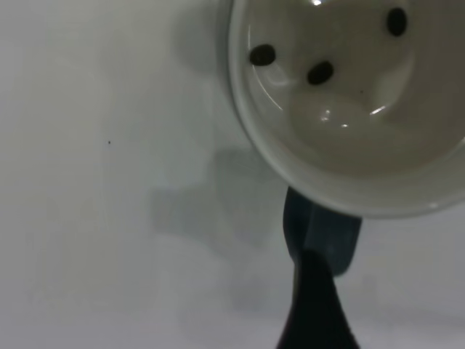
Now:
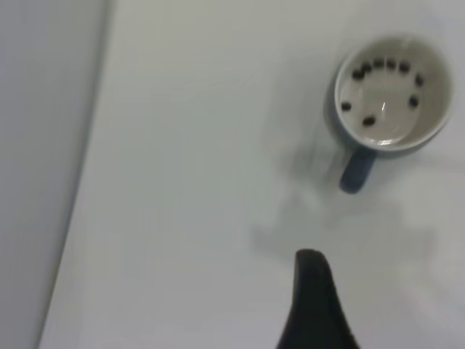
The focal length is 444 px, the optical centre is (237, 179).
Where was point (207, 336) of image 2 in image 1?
[142, 217]
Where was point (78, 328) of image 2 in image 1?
out of view
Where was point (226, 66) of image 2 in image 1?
out of view
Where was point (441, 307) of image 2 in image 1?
out of view
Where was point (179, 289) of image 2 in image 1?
[63, 151]
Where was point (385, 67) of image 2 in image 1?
out of view
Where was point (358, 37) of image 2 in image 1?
out of view
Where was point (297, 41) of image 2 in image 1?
out of view
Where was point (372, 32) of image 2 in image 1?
out of view
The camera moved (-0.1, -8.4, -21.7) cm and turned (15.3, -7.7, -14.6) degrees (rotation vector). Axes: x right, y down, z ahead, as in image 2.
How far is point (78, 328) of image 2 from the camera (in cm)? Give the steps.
Match in image 1: out of view, so can't triangulate
Estimated depth ≈ 49.4 cm
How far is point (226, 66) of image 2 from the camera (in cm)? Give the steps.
Match in image 1: out of view, so can't triangulate
Estimated depth ≈ 44.3 cm
